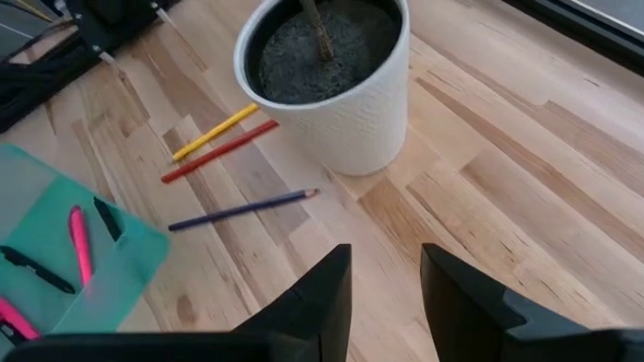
Aligning with the plant pot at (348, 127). Lateral correction? Vertical correction? [millimetres] 17 mm left; 13 mm up
I wonder which is closer to the gripper fingertips, the red pencil at (208, 156) or the dark pencil at (280, 200). the dark pencil
Question for the scene: gripper goes 100 mm ahead in its facing direction — is the plant pot still beyond it? yes
How much approach distance remains between the fingertips and the yellow pencil at (232, 120)? [millimetres] roughly 337 mm
